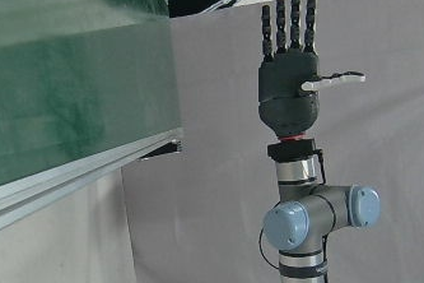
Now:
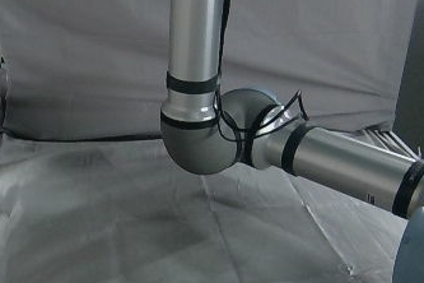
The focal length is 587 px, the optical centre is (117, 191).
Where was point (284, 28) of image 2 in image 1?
out of view
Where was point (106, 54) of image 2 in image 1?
out of view
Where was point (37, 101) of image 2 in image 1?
out of view
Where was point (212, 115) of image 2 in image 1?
out of view
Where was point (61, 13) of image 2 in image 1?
out of view
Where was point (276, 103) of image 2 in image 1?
out of view
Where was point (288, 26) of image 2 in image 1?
out of view
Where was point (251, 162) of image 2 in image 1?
out of view
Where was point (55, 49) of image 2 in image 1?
out of view
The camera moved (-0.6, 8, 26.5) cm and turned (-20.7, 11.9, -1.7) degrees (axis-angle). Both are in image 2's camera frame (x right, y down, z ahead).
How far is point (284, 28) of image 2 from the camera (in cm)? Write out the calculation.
Match in image 1: out of view, so can't triangulate
Depth ≈ 132.6 cm
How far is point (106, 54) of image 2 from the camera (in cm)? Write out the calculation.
Match in image 1: out of view, so can't triangulate
Depth ≈ 135.6 cm
